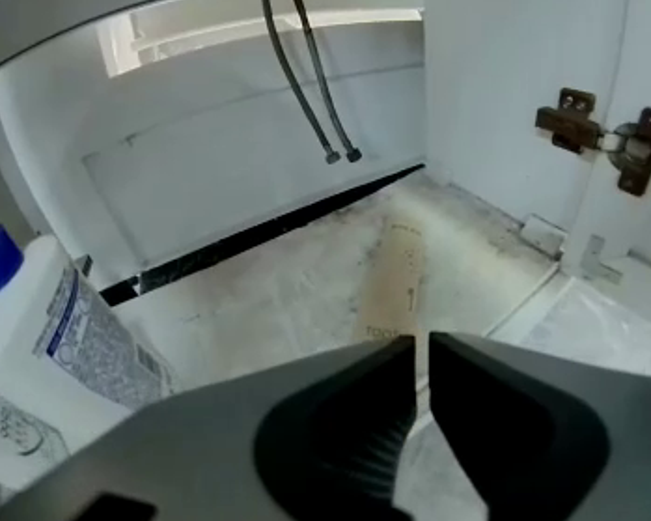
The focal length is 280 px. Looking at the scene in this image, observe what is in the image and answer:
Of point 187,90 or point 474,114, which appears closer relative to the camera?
point 474,114

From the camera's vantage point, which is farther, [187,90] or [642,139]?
[187,90]

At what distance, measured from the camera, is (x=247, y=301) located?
272mm

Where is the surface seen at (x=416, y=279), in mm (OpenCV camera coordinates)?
(75, 17, 230)

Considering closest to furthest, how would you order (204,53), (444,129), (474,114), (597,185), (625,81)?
(625,81), (597,185), (474,114), (444,129), (204,53)

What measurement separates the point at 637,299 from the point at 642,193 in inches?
3.72

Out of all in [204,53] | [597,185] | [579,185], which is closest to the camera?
[597,185]

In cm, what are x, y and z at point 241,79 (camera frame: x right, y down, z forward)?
(-14.9, -27.3, 40.2)

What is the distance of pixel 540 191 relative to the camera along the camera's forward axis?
7.97 inches

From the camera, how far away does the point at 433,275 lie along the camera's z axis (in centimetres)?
23.6

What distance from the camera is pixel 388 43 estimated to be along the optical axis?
42.6 cm

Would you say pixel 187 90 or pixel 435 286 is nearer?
pixel 435 286

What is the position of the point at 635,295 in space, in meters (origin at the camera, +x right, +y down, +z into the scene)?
(0.234, 0.045, 0.139)

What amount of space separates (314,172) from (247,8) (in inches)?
12.12

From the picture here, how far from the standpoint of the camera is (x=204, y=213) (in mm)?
517

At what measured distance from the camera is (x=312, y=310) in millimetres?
246

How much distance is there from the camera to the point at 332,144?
0.509 metres

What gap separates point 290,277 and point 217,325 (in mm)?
77

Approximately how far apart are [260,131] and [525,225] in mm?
432

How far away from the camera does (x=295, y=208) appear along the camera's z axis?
1.887ft

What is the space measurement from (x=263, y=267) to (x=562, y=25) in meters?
0.339

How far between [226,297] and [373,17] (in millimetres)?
511

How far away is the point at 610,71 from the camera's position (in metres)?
0.092
